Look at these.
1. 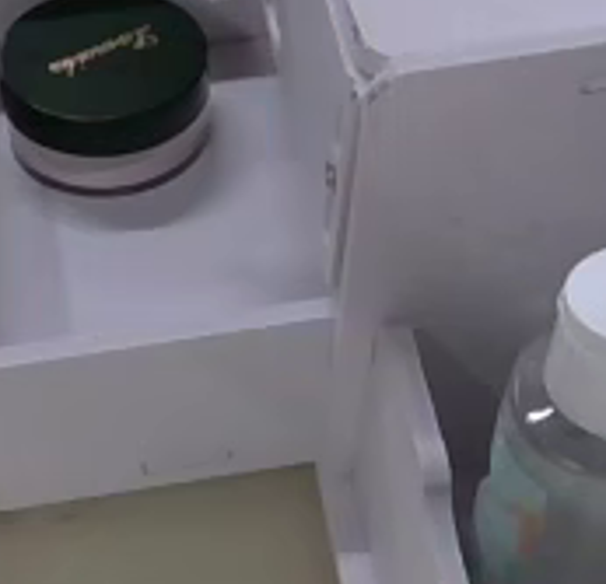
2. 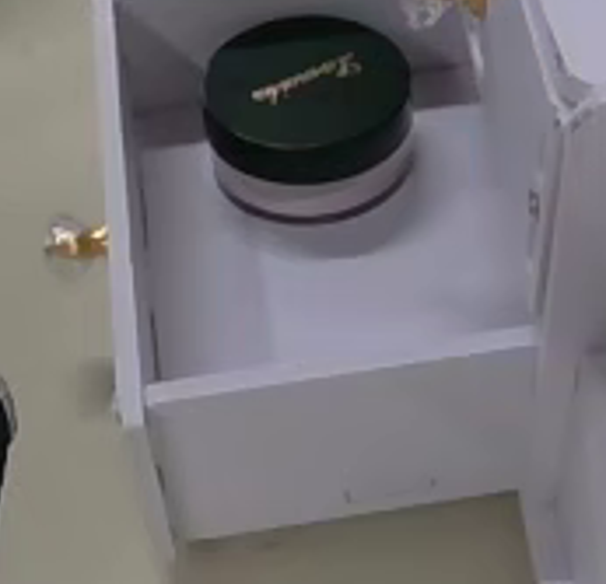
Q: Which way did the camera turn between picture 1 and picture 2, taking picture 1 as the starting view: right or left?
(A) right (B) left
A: (B)
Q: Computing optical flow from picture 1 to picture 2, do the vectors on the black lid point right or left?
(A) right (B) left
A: (A)
